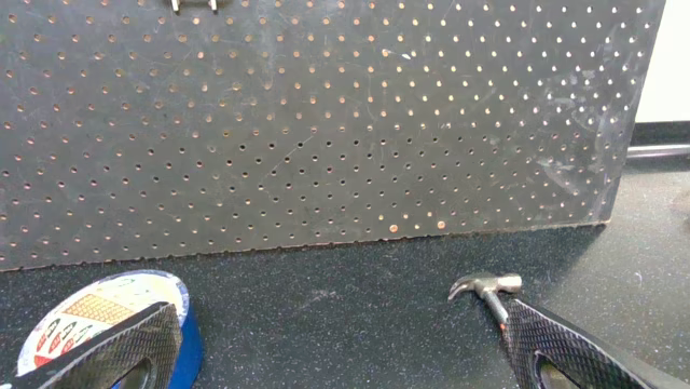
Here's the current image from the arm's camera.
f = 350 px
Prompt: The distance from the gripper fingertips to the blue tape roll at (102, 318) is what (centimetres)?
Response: 21.5 centimetres.

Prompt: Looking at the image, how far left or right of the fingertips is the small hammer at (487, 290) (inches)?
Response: Right: 4.6 inches.

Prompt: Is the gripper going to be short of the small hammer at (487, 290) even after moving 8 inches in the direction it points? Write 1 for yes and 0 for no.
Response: 0

